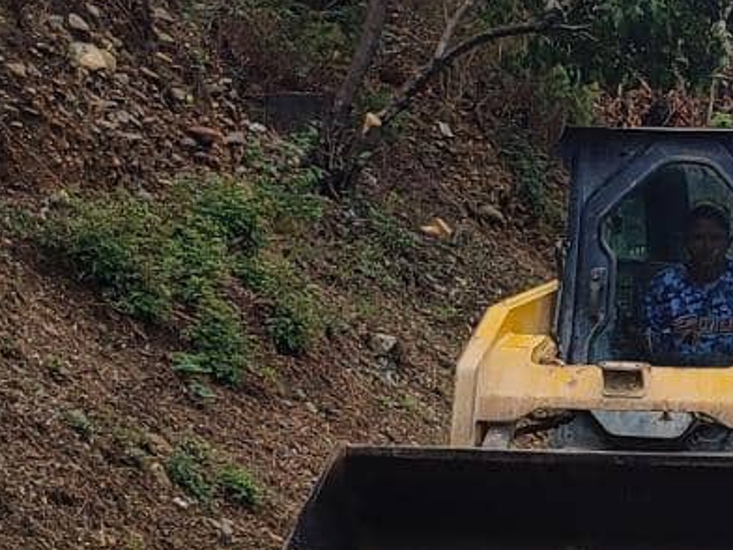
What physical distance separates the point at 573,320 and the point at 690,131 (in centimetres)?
106

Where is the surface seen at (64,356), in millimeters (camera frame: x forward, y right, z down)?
(11046, -1721, 471)

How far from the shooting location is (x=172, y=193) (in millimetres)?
13939

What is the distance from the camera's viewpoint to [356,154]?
54.6 feet

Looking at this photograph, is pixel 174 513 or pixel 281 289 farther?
pixel 281 289

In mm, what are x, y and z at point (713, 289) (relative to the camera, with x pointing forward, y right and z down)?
(8876, 1634, 63)

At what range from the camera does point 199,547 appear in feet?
32.4

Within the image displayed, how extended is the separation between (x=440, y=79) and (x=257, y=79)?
3325 millimetres

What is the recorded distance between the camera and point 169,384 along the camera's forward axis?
11745 mm

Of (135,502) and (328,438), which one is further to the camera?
(328,438)

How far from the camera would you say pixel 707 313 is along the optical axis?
8.86m

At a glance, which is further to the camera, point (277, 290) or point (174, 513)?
point (277, 290)

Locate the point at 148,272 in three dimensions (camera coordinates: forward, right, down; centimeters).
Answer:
(1230, -138, -1)

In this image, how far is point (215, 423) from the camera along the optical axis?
11629 millimetres

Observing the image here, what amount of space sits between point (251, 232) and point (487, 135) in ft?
21.6

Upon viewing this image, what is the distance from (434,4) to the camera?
20180 millimetres

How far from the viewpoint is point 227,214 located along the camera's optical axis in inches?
544

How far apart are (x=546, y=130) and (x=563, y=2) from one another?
16.2 ft

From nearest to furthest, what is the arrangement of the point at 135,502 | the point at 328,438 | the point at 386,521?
the point at 386,521, the point at 135,502, the point at 328,438

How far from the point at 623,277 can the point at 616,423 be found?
95 cm

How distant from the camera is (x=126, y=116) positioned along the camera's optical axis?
14287 millimetres

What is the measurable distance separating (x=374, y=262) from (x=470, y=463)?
788 cm

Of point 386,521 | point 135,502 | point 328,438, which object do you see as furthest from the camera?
point 328,438
